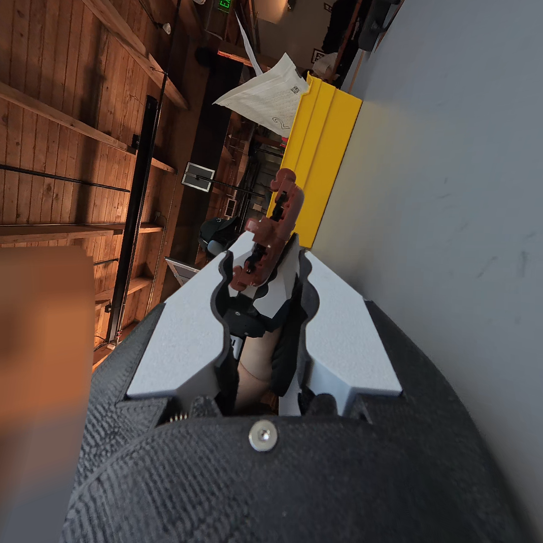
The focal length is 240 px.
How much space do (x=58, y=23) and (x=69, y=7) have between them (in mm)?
227

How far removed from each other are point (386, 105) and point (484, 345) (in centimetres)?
28.4

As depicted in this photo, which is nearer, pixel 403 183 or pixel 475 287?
pixel 475 287

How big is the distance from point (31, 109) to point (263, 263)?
3267mm

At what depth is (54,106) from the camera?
2.48 meters

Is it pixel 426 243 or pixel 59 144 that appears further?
pixel 59 144

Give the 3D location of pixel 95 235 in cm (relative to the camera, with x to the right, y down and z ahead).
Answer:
(-243.8, -49.9, 321.2)

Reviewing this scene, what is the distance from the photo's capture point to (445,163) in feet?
0.42

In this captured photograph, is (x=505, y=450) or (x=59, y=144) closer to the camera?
(x=505, y=450)

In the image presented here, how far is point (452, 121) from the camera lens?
133 mm

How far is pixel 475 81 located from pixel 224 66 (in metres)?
5.96

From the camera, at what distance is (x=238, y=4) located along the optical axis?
4.97 meters

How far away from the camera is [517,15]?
0.11m

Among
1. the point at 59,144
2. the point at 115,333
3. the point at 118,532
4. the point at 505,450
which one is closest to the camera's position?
the point at 118,532

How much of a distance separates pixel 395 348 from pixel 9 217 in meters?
3.62

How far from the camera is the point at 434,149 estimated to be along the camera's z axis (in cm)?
14.4

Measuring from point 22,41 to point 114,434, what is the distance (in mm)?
3613

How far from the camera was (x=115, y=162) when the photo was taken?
11.740 feet

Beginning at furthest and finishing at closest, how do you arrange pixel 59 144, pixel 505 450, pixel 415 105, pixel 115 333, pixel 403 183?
1. pixel 115 333
2. pixel 59 144
3. pixel 415 105
4. pixel 403 183
5. pixel 505 450

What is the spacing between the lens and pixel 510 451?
0.06m

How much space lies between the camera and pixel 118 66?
3.11 metres

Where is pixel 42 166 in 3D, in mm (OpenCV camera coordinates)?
(-2515, -1149, 2545)

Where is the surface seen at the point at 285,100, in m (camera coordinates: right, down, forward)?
(0.024, -0.305, 0.422)
